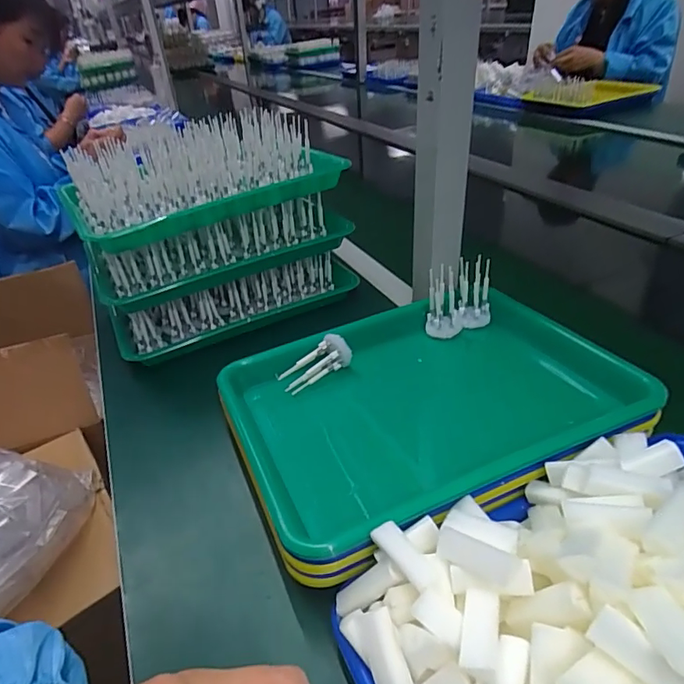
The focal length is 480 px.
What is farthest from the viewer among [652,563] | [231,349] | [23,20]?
[23,20]

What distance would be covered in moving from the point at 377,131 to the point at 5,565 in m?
1.571

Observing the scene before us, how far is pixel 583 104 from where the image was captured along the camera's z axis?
4.994 ft

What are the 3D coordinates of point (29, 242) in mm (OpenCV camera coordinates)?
(-734, -231, 1101)

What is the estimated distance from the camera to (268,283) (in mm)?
693

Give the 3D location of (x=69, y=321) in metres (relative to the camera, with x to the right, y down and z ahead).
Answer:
(-0.604, -0.044, 1.038)

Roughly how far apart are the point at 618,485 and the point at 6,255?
127.7cm

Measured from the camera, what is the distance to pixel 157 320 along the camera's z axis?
2.279 feet

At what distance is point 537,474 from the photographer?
367mm

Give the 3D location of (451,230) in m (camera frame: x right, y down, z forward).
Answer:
(0.137, -0.140, 0.634)

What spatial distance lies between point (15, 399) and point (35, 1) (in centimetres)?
92.5

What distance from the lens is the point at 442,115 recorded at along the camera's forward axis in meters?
0.505

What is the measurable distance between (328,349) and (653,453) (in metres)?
0.282

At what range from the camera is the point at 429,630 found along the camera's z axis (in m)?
0.264

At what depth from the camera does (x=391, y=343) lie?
55.3 cm

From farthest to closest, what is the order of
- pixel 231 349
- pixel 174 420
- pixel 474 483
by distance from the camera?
1. pixel 231 349
2. pixel 174 420
3. pixel 474 483

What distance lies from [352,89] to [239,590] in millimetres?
2585

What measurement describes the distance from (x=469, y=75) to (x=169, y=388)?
456 millimetres

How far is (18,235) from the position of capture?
1.073m

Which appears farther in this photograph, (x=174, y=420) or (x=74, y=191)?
(x=74, y=191)

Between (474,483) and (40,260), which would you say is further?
(40,260)

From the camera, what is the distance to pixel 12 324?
1.015 m

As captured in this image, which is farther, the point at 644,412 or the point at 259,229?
the point at 259,229
